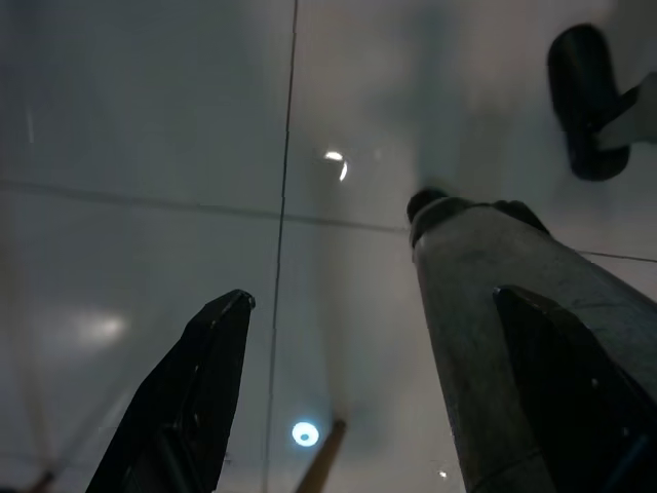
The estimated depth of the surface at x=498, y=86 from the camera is 0.536 m.
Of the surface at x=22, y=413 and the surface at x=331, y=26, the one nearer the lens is the surface at x=331, y=26.
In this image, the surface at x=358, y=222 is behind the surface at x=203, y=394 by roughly 0.531 m.
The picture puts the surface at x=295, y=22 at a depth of 0.540 m.
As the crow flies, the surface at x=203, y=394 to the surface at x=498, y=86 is 0.566 m.
